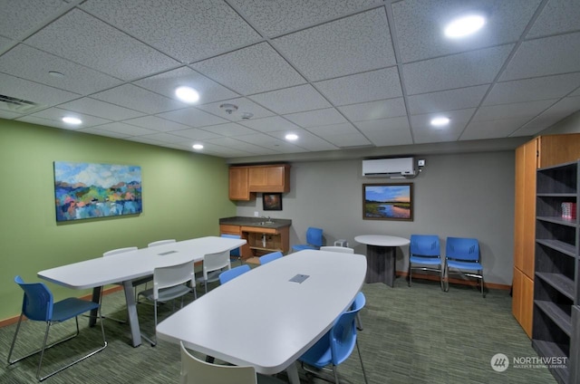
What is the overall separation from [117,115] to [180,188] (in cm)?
256

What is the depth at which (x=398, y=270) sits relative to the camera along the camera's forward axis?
491cm

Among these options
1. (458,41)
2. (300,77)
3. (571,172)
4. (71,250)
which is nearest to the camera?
(458,41)

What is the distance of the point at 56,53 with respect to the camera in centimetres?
154

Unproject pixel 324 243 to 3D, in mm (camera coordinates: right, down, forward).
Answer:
(782, 1148, 5586)

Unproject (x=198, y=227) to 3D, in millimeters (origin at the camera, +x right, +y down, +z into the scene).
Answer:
(-2071, 806, 5609)

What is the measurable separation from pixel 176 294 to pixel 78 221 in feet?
6.96

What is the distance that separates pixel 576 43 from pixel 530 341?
9.55 feet

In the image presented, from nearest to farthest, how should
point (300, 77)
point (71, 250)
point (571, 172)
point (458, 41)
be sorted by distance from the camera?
point (458, 41)
point (300, 77)
point (571, 172)
point (71, 250)

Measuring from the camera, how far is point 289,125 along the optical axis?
3.19 metres

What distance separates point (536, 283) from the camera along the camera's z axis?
8.42ft

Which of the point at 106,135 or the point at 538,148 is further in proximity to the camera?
the point at 106,135

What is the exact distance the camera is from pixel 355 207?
17.4 ft

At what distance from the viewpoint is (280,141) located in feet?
13.8

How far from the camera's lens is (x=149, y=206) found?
15.1ft

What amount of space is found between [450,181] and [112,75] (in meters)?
5.07

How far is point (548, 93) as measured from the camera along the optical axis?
6.97 ft

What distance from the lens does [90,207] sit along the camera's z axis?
3.76m

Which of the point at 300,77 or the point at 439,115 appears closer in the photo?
the point at 300,77

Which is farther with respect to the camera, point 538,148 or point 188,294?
point 188,294

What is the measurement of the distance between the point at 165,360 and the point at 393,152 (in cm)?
454

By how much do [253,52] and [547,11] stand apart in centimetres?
147

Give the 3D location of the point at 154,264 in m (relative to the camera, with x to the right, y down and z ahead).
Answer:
(-1.57, 0.85, 2.89)
